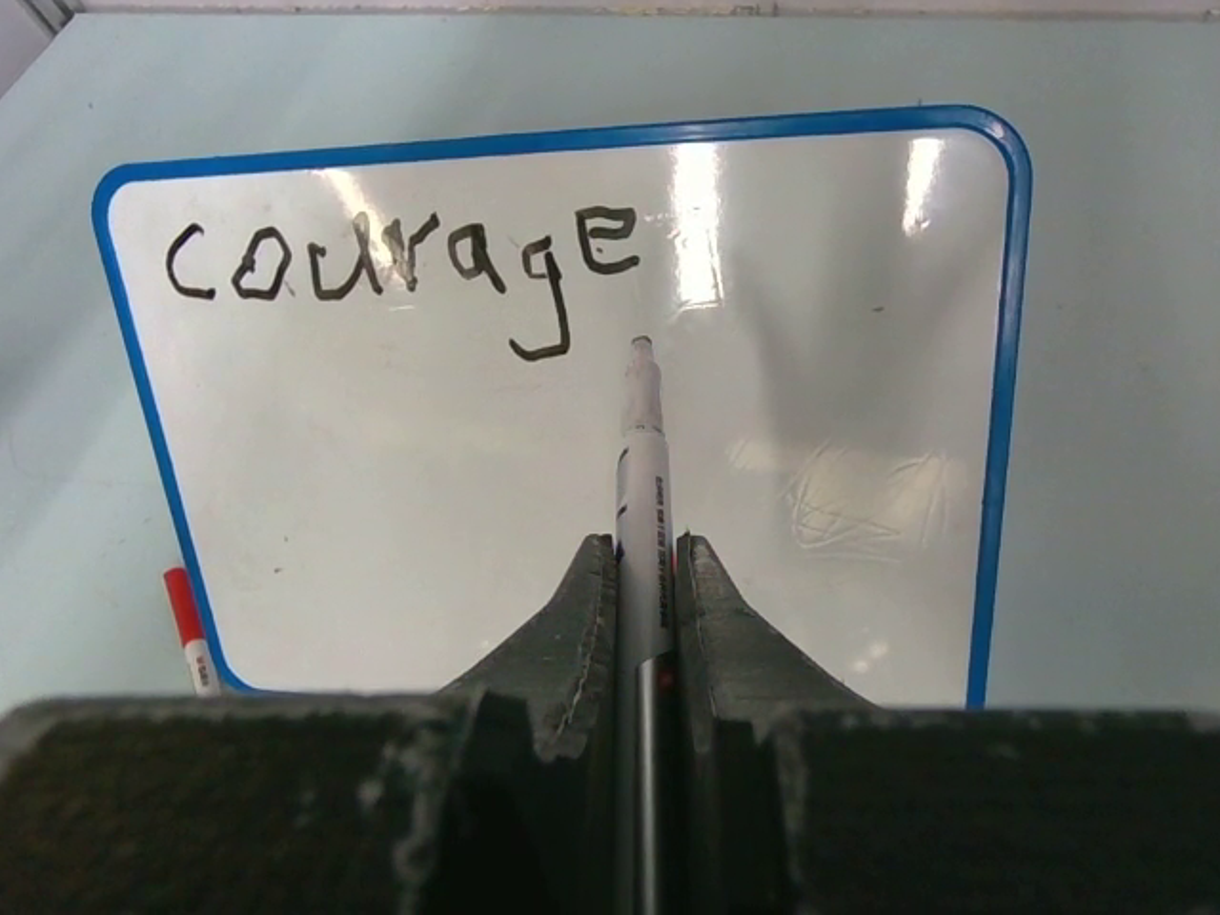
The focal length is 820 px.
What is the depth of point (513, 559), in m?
0.288
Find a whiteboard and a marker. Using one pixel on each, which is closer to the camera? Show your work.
Whiteboard: pixel (387, 300), depth ≈ 26.5 cm
Marker: pixel (201, 662), depth ≈ 36.4 cm
Depths: 26.5 < 36.4
Closer: whiteboard
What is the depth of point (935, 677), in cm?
27.1
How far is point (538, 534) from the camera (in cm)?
28.3
